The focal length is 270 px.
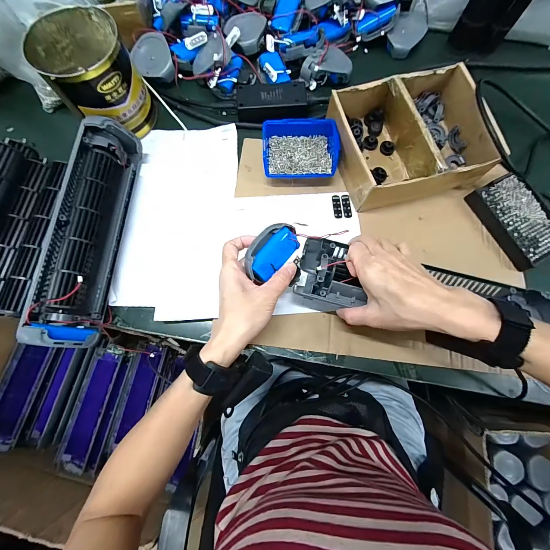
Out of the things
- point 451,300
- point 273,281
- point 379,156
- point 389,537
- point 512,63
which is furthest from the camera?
point 512,63

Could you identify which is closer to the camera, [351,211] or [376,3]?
[351,211]

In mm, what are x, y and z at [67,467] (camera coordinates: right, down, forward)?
(-472, 436, 621)

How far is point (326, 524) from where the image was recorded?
205mm

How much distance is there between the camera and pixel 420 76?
0.407 m

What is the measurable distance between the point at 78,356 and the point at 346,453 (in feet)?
2.172

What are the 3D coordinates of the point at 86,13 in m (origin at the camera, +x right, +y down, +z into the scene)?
(-0.255, -0.354, 0.370)

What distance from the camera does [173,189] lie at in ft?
1.406

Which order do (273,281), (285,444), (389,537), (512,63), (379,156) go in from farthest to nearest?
(512,63) → (379,156) → (285,444) → (273,281) → (389,537)

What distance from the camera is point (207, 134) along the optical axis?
44.9 centimetres

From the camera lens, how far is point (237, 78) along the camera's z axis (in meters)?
0.464

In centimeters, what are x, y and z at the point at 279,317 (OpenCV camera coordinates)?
(0.7, 6.0, 38.4)

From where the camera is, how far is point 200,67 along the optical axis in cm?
46.4

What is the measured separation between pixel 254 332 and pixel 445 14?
2.114 feet

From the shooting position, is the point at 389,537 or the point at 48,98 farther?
the point at 48,98

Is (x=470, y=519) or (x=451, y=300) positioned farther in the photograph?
(x=470, y=519)

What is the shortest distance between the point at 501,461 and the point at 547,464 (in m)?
0.113

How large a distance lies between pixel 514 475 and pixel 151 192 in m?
1.008

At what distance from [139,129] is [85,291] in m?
0.272

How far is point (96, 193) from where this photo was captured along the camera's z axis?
37.8cm

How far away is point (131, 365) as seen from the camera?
680 millimetres

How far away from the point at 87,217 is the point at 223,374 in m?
0.280

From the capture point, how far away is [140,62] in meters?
0.457
